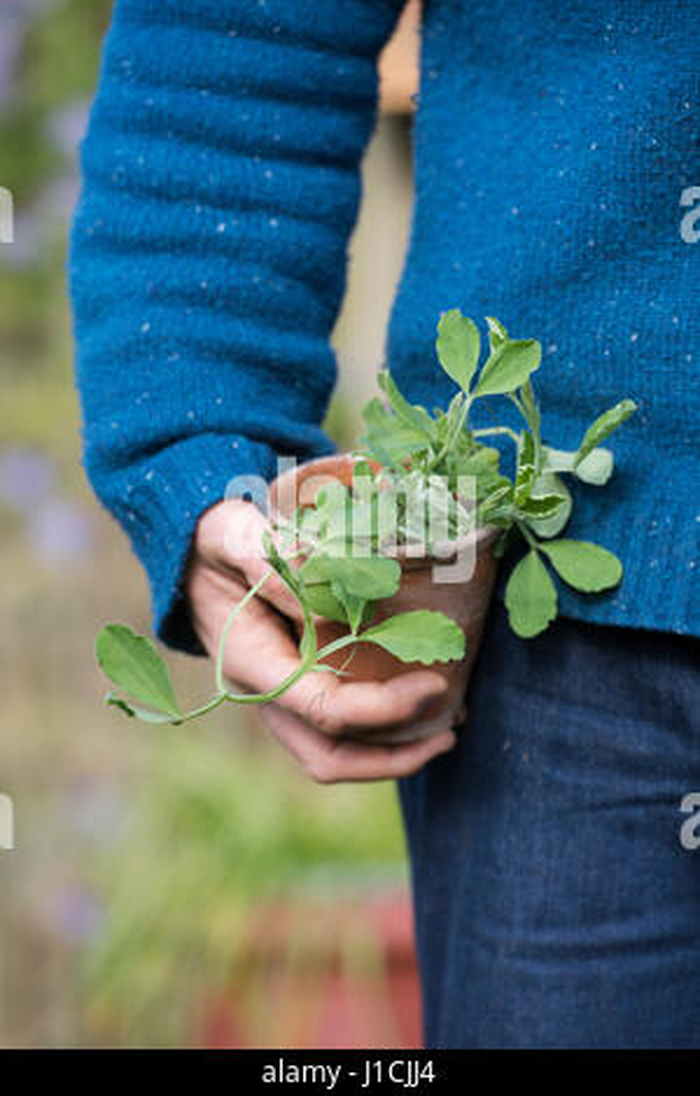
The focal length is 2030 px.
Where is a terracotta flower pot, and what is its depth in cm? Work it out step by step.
Location: (407, 598)
Opposite edges: (313, 460), (463, 714)
Size in the image = √((463 − 313)² + (714 − 460)²) = 295 px
Physical size ≈ 11.6 cm
Distance = focal length × physical size / size in the image = 2030 × 11.6 / 295 = 79.8 cm
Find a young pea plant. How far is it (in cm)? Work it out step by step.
Location: (409, 516)
Opposite edges: (124, 712), (628, 399)
Size in the image = √((628 − 124)² + (712 − 399)²) = 593 px
Physical size ≈ 22.4 cm
Distance = focal length × physical size / size in the image = 2030 × 22.4 / 593 = 76.7 cm
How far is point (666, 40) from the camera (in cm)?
77.1
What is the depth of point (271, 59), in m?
0.869
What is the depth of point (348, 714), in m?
0.785
